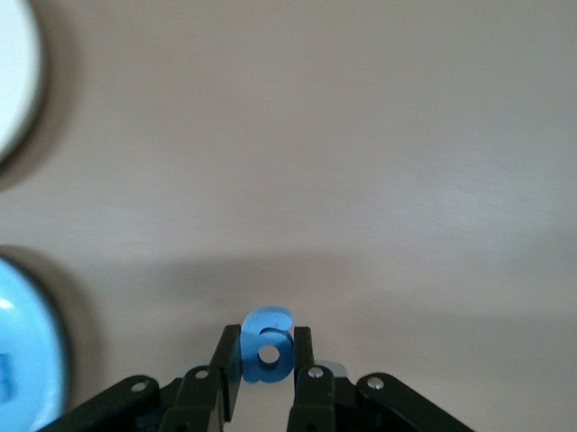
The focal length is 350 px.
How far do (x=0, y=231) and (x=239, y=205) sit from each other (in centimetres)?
19.6

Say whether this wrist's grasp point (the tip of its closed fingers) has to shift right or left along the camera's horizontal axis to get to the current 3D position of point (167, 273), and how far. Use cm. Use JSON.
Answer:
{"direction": "left", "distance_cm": 7.9}

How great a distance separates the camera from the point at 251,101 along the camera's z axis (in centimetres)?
25.3

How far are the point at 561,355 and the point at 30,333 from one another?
1.176ft

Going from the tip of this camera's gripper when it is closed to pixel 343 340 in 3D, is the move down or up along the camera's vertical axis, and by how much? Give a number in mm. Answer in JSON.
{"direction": "down", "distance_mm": 23}

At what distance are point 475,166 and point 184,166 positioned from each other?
20.3cm

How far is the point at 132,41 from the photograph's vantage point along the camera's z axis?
26.9cm

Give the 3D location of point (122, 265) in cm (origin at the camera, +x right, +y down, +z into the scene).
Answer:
(-12.5, 3.5, 25.8)

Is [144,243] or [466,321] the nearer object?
[466,321]

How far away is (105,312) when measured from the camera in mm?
258

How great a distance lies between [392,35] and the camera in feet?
0.797

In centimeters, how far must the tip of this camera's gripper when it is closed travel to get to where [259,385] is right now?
9.3

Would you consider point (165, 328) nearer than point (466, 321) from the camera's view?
No

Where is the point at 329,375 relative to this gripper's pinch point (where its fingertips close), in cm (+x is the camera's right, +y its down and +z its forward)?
(2.4, -0.7, -4.8)

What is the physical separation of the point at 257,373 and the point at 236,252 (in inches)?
4.44

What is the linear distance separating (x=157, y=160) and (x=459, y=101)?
0.218 meters

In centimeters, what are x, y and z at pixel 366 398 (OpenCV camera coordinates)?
(2.3, 5.4, 10.4)

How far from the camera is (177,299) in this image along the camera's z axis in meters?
0.251

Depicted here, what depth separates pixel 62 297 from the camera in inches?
10.36

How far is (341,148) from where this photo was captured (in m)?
0.242

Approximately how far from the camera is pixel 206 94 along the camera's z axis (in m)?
0.258

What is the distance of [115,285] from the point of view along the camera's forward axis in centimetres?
25.8

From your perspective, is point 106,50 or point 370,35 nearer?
point 370,35

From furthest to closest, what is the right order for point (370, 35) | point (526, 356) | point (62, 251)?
point (62, 251) → point (370, 35) → point (526, 356)

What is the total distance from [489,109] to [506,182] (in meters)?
0.050

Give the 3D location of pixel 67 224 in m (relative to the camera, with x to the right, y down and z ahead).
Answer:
(-0.172, 0.005, 0.266)

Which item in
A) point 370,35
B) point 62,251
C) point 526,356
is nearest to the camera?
point 526,356
